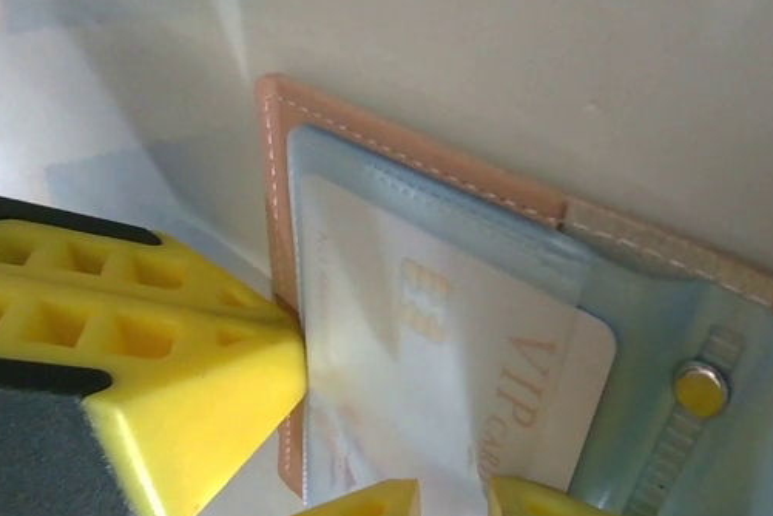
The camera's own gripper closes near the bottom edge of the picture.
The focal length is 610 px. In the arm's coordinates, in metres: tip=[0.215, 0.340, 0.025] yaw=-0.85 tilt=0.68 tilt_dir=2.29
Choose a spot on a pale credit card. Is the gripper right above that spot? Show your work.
Pale credit card: pixel (482, 370)
Spot straight below the gripper: (474, 492)
Gap right in the image ≈ 0.001 m
Gap up in the image ≈ 0.023 m
Image right, in the arm's axes = (cos(yaw), sin(yaw)) = (cos(-0.85), sin(-0.85)) = (0.660, -0.751)
Image up, in the arm's axes = (-sin(yaw), cos(yaw)) = (0.751, 0.660)
Move = gap right · image right + gap up · image up = 0.001 · (0.660, -0.751) + 0.023 · (0.751, 0.660) = (0.018, 0.014) m
New position = tip + move = (0.215, 0.340) + (0.018, 0.014) = (0.233, 0.354) m
Length of the move = √(0.018² + 0.014²) = 0.023 m
Lined up (within 0.02 m)? 0.023 ≥ 0.02, so no
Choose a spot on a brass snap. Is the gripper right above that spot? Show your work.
Brass snap: pixel (701, 387)
Spot straight below the gripper: (474, 492)
Gap right in the image ≈ 0.030 m
Gap up in the image ≈ 0.032 m
Image right, in the arm's axes = (cos(yaw), sin(yaw)) = (cos(-0.85), sin(-0.85)) = (0.660, -0.751)
Image up, in the arm's axes = (-sin(yaw), cos(yaw)) = (0.751, 0.660)
Move = gap right · image right + gap up · image up = 0.030 · (0.660, -0.751) + 0.032 · (0.751, 0.660) = (0.044, -0.001) m
New position = tip + move = (0.215, 0.340) + (0.044, -0.001) = (0.259, 0.339) m
Length of the move = √(0.044² + (-0.001)²) = 0.044 m
Lined up (within 0.02 m)? 0.044 ≥ 0.02, so no
